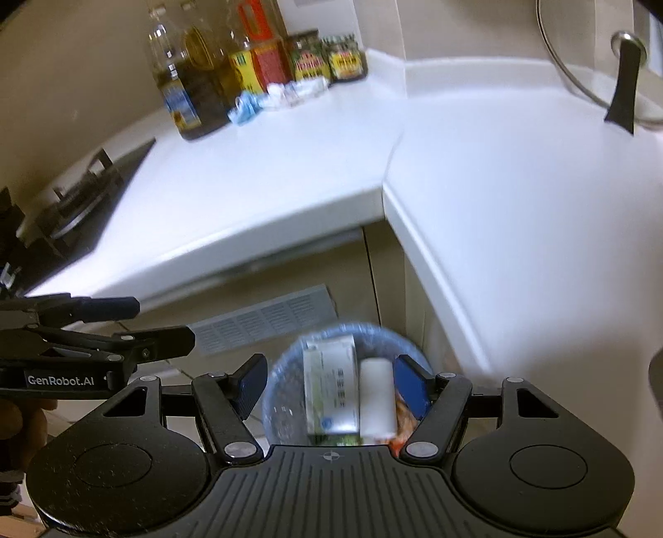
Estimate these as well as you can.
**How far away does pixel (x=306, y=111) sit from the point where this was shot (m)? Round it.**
0.43 m or so.

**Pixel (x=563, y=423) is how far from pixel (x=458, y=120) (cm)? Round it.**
It's about 38 cm.

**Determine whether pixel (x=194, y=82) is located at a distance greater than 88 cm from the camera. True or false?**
False.

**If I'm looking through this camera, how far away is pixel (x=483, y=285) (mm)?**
About 182 mm from the camera.

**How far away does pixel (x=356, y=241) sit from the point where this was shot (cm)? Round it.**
Approximately 34 cm.

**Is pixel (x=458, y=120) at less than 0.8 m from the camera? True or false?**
True.

